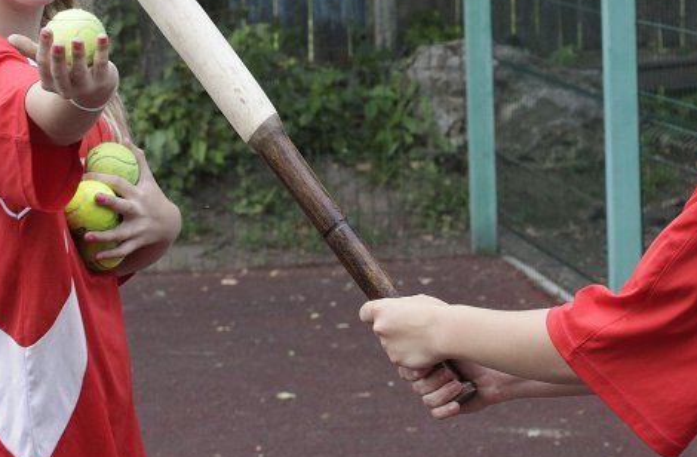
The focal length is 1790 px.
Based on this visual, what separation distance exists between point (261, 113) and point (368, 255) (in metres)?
0.29

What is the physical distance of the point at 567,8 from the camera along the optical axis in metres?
7.52

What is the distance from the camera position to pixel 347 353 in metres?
7.24

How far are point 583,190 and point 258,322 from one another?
1518 mm

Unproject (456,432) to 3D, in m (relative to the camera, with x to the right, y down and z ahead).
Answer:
(0.37, 0.69, 6.14)

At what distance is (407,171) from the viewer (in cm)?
944

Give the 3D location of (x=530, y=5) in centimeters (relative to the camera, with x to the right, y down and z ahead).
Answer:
(83, -102, 816)

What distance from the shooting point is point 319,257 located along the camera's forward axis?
8.98m

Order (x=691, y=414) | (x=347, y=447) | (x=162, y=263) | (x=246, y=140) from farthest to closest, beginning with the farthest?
(x=162, y=263), (x=347, y=447), (x=246, y=140), (x=691, y=414)

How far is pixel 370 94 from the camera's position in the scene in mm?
9412

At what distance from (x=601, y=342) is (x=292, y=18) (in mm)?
7404

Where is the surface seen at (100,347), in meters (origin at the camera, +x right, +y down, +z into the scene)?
(-0.40, 0.19, 2.93)

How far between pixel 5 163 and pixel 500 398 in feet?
2.59

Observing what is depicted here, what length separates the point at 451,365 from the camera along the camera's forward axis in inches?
103

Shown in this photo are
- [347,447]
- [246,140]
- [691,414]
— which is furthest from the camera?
[347,447]

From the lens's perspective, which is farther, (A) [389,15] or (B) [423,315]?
(A) [389,15]

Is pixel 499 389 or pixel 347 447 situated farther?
pixel 347 447

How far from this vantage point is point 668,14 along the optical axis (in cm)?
631

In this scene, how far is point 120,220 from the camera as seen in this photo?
2.95 meters

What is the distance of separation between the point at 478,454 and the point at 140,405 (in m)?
1.40

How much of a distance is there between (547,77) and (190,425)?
255cm

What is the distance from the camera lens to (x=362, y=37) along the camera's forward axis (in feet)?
31.3

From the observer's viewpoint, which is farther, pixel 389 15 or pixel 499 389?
pixel 389 15
